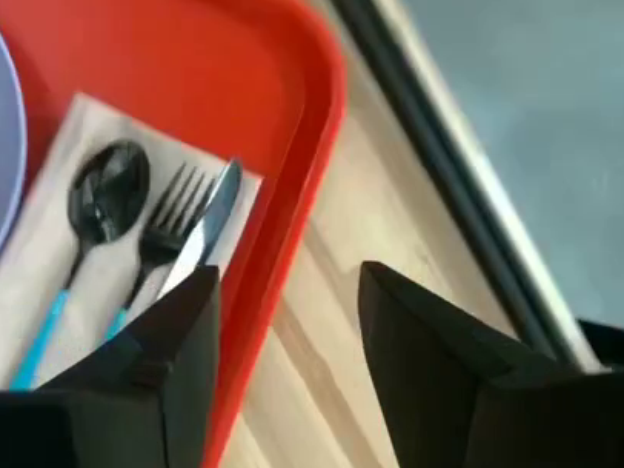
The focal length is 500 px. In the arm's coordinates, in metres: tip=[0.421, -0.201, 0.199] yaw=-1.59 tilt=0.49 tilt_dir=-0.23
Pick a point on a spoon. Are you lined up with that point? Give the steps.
Spoon: at (108, 190)
Spot straight below the gripper: (223, 268)
Offset right in the picture ≈ -0.066 m
Offset up in the picture ≈ 0.044 m
Picture right, in the arm's axes = (cos(yaw), sin(yaw)) = (cos(-1.59), sin(-1.59)) = (-0.019, -1.000)
Picture up, in the arm's axes = (-sin(yaw), cos(yaw)) = (1.000, -0.019)
Move = offset right × picture right + offset up × picture up = -0.066 × (-0.019, -1.000) + 0.044 × (1.000, -0.019) = (0.045, 0.065) m
New position = tip + move = (0.421, -0.201) + (0.045, 0.065) = (0.466, -0.136) m
Distance to move = √(0.045² + 0.065²) = 0.079 m
Lined up (within 0.02 m)? 0.079 ≥ 0.02, so no
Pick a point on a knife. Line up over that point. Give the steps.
Knife: at (212, 213)
Spot straight below the gripper: (223, 268)
Offset right in the picture ≈ -0.008 m
Offset up in the picture ≈ 0.033 m
Picture right, in the arm's axes = (cos(yaw), sin(yaw)) = (cos(-1.59), sin(-1.59)) = (-0.019, -1.000)
Picture up, in the arm's axes = (-sin(yaw), cos(yaw)) = (1.000, -0.019)
Move = offset right × picture right + offset up × picture up = -0.008 × (-0.019, -1.000) + 0.033 × (1.000, -0.019) = (0.033, 0.007) m
New position = tip + move = (0.421, -0.201) + (0.033, 0.007) = (0.454, -0.194) m
Distance to move = √(0.033² + 0.007²) = 0.034 m
Lined up before the move (within 0.02 m)? 0.034 ≥ 0.02, so no
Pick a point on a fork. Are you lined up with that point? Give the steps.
Fork: at (174, 207)
Spot straight below the gripper: (223, 268)
Offset right in the picture ≈ -0.030 m
Offset up in the picture ≈ 0.035 m
Picture right, in the arm's axes = (cos(yaw), sin(yaw)) = (cos(-1.59), sin(-1.59)) = (-0.019, -1.000)
Picture up, in the arm's axes = (-sin(yaw), cos(yaw)) = (1.000, -0.019)
Move = offset right × picture right + offset up × picture up = -0.030 × (-0.019, -1.000) + 0.035 × (1.000, -0.019) = (0.036, 0.029) m
New position = tip + move = (0.421, -0.201) + (0.036, 0.029) = (0.457, -0.172) m
Distance to move = √(0.036² + 0.029²) = 0.046 m
Lined up (within 0.02 m)? 0.046 ≥ 0.02, so no
